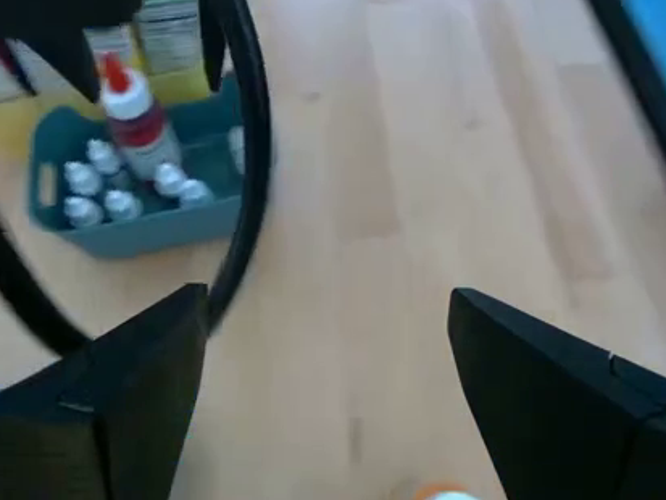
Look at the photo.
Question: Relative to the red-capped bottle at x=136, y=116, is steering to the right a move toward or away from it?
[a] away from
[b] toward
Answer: [a]

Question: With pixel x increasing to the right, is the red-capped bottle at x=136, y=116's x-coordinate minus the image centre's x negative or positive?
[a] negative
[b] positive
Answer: [a]

